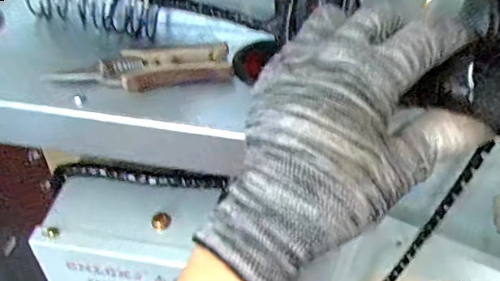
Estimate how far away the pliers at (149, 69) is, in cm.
42.6
